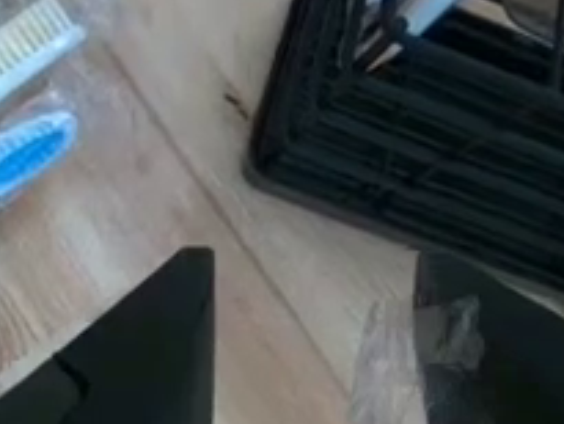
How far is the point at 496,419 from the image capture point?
0.269ft

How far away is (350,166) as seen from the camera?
250 mm

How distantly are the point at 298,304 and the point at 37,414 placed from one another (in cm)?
20.2

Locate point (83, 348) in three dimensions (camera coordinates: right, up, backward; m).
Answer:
(-0.017, -0.012, -0.078)

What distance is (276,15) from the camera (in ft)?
0.95

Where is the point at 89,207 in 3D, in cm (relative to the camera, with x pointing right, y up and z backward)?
(-5.5, 0.1, -25.4)

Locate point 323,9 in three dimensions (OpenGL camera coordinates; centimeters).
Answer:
(1.2, 6.1, -26.5)

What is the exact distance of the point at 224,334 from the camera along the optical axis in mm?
258

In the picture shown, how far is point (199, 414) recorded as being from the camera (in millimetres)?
90

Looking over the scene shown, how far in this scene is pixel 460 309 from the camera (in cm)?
9.0

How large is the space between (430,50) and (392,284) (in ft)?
0.34

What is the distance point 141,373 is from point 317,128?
0.18 meters

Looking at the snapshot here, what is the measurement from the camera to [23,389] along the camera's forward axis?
0.234 ft

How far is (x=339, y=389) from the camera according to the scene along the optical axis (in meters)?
0.27

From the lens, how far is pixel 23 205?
0.25 metres

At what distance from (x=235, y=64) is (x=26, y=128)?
7.3 cm

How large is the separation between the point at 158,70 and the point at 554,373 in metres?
0.21
